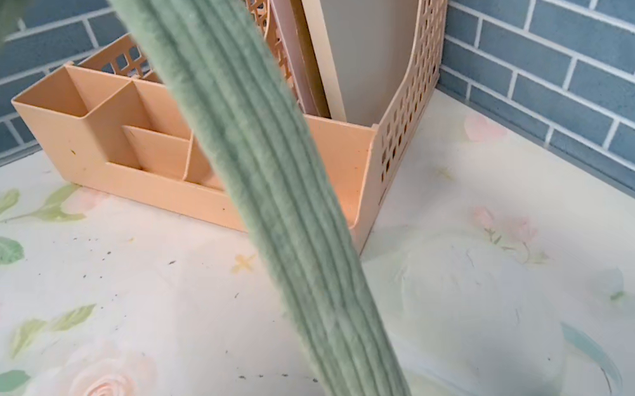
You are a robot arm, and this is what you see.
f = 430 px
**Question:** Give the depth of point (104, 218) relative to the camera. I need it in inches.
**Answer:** around 17.5 in

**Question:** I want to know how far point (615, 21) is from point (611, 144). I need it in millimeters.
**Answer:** around 120 mm

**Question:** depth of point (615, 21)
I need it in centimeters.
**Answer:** around 37.0 cm

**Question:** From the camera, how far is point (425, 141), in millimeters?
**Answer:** around 478 mm

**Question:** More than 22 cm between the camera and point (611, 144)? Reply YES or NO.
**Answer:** YES

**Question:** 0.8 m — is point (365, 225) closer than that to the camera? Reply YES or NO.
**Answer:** YES

